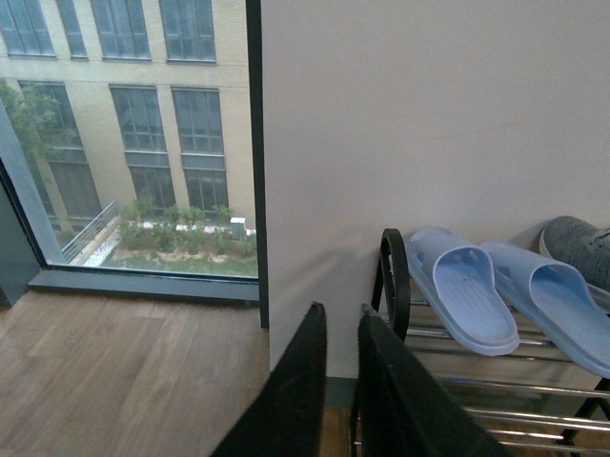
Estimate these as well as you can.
- The surface at (324, 29) or the surface at (284, 247), farther from camera?
- The surface at (284, 247).
- In terms of depth, which comes first from the camera: the surface at (101, 286) or the surface at (460, 246)?
- The surface at (460, 246).
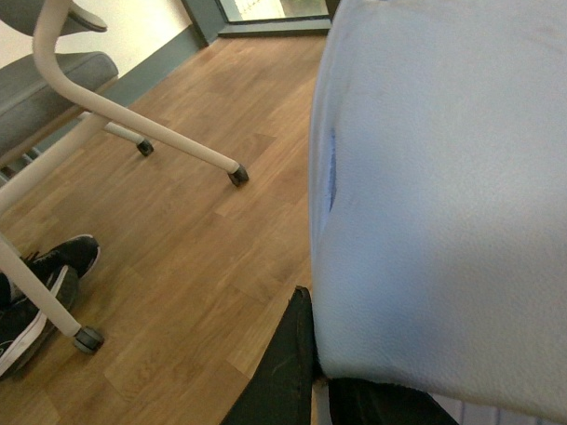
- In terms of depth, which comes first from the camera: the surface at (85, 383) or the surface at (423, 96)?
- The surface at (423, 96).
